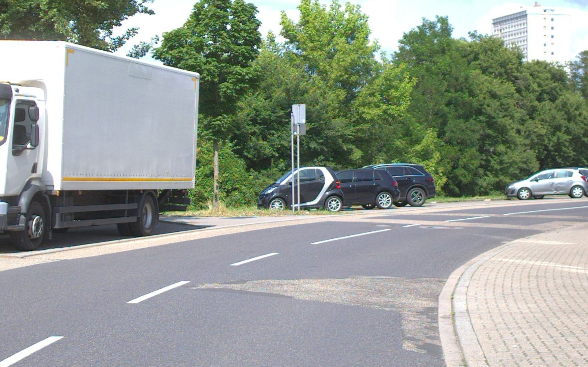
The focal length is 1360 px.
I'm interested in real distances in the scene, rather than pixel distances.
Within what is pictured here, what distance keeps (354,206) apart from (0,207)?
78.5ft

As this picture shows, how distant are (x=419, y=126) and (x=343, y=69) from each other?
1261 cm

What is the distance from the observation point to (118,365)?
10.4 m

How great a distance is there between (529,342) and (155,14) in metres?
22.0

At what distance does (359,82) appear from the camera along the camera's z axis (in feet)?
224

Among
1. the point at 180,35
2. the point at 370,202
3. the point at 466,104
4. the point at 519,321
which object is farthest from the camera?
the point at 466,104

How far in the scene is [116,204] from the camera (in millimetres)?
27270

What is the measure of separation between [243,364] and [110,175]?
1458 cm

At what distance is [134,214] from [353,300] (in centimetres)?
1156

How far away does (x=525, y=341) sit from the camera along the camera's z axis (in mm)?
12665

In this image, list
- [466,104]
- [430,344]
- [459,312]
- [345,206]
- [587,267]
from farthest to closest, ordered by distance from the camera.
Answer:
[466,104] > [345,206] > [587,267] > [459,312] > [430,344]

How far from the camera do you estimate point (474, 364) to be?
11.3 m

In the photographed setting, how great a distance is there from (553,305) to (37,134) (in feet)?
33.8

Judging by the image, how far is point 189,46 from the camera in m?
40.5

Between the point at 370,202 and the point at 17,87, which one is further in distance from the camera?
the point at 370,202

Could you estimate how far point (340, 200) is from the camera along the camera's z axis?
4449cm

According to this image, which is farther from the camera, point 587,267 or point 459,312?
point 587,267

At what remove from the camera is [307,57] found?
68687mm

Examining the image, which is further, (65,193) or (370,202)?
(370,202)

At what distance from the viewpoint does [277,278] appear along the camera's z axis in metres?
18.9

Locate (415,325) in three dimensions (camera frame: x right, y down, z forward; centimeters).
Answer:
(123, 144, 1387)

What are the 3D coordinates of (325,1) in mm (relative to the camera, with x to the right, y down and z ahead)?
(1534, -8969, 67486)

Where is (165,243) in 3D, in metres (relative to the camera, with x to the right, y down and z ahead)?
(-2.48, 1.15, 26.26)
